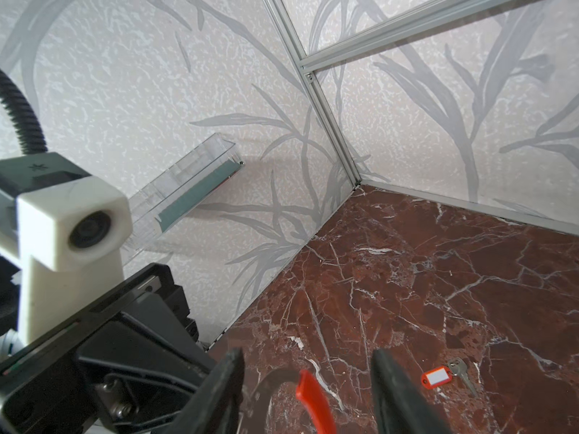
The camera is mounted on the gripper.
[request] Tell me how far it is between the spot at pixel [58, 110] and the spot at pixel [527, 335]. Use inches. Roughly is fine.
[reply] 36 in
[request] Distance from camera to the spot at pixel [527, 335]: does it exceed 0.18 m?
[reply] Yes
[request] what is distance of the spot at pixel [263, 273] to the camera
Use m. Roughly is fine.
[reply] 0.83 m
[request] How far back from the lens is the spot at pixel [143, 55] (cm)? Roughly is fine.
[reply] 54 cm
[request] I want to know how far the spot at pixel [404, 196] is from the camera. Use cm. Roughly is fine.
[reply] 68 cm
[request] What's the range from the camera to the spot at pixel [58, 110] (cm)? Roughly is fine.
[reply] 51 cm
